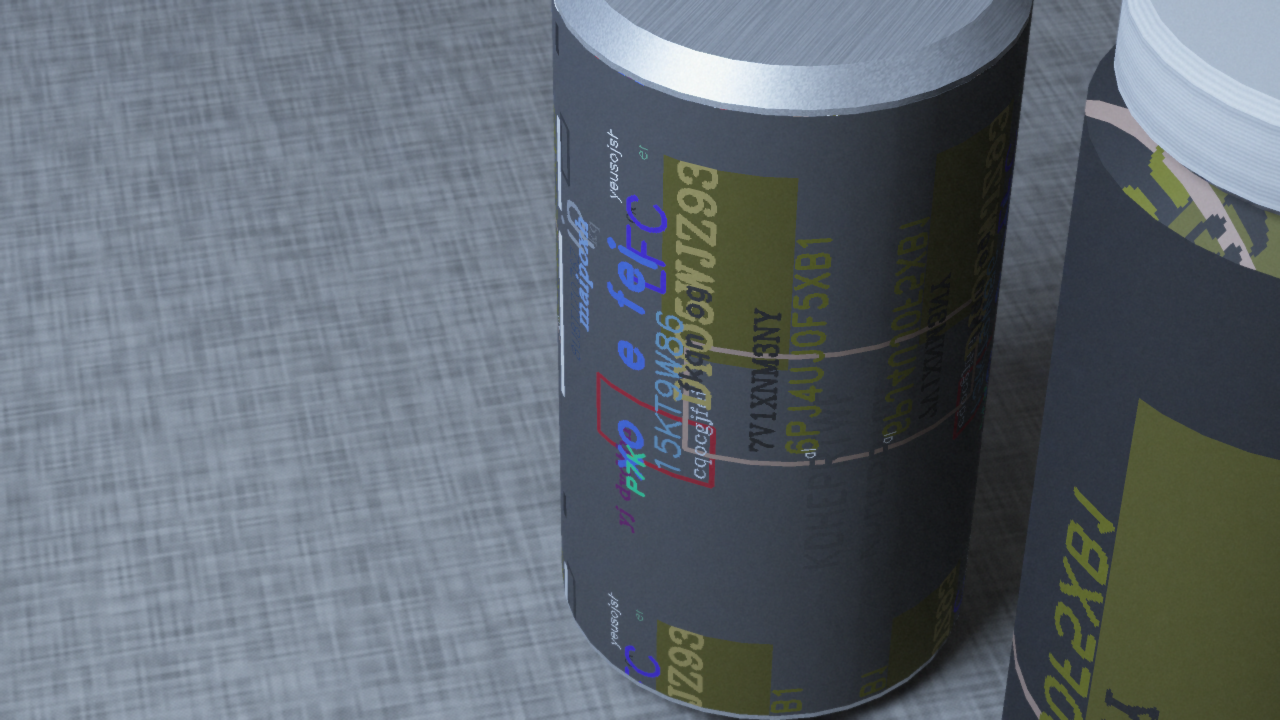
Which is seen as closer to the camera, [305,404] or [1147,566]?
[1147,566]

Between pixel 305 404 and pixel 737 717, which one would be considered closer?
pixel 737 717

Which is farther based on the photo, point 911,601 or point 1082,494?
point 911,601

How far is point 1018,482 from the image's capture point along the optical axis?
457 millimetres

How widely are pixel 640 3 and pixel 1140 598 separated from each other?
0.102 m

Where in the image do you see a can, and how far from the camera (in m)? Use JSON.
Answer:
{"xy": [776, 333], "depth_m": 0.359}

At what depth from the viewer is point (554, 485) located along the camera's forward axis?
1.494ft

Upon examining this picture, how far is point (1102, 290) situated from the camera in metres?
0.327

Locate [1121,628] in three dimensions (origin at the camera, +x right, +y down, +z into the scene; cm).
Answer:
(6.4, 3.6, 34.9)

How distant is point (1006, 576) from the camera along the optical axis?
17.27 inches

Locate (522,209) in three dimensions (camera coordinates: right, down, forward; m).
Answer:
(-0.023, -0.030, 0.517)

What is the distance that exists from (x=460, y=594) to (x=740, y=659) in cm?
5.7

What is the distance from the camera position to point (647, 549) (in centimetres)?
39.3

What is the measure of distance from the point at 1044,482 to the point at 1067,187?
0.576 feet

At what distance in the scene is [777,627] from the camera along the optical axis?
39.5 cm

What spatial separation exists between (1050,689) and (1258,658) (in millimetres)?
39

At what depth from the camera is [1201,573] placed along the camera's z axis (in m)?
0.334

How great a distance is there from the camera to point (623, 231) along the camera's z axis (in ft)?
1.179
